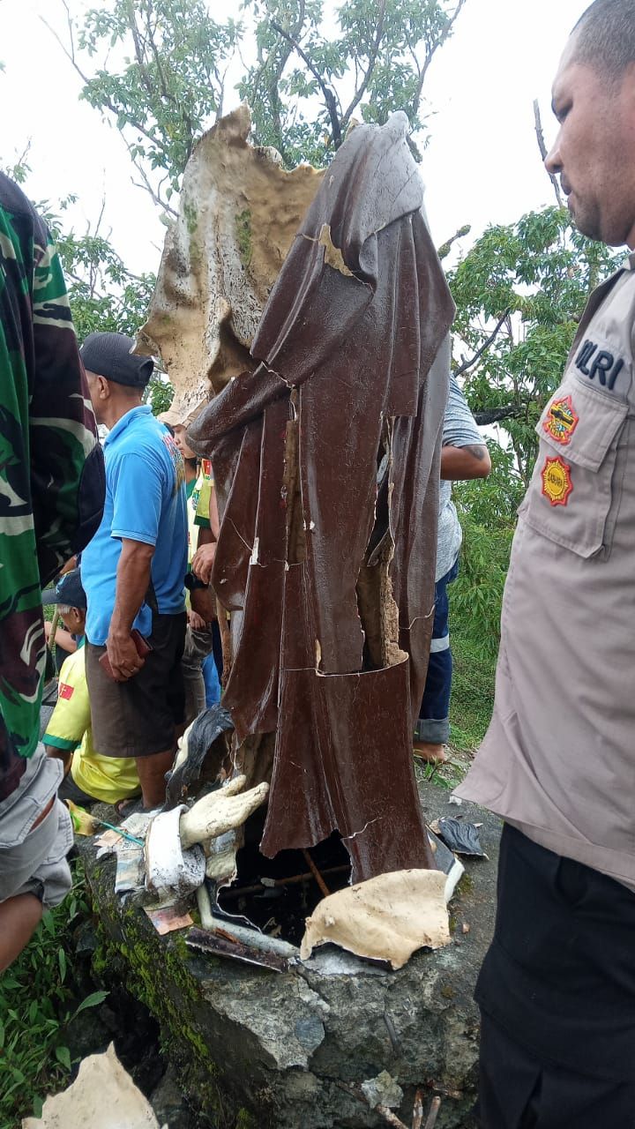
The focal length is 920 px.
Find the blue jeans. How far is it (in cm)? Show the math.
Position in the image: (437, 672)
Endpoints: (433, 744), (455, 561)
Span in the image = sqrt((455 - 433)^2 + (744 - 561)^2) = 184 px
Actual span: about 67.4 cm
Distance from the camera = focal length * actual span / span in the image = 920 * 67.4 / 184 = 337.0 cm
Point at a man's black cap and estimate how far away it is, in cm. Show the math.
Position in the image: (115, 359)
Endpoints: (84, 342), (149, 377)
Span in the image = sqrt((149 - 84)^2 + (377 - 342)^2) = 74 px
Actual span: about 22.6 cm
Distance from the camera = focal length * actual span / span in the image = 920 * 22.6 / 74 = 281.0 cm
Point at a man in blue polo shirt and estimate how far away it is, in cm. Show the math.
Position in the image: (136, 571)
Endpoints: (125, 337), (145, 807)
Span in the image = sqrt((145 - 125)^2 + (807 - 337)^2) = 470 px
Actual span: about 143.7 cm
Distance from the camera = focal length * actual span / span in the image = 920 * 143.7 / 470 = 281.3 cm
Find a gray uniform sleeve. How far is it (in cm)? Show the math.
Position in the image: (459, 422)
Endpoints: (450, 377), (465, 446)
Span in the image = sqrt((465 - 450)^2 + (446 - 377)^2) = 71 px
Actual span: about 22.3 cm
Distance from the camera = focal length * actual span / span in the image = 920 * 22.3 / 71 = 289.0 cm
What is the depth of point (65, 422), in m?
1.599
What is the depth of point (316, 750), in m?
2.077
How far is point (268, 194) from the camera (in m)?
2.127
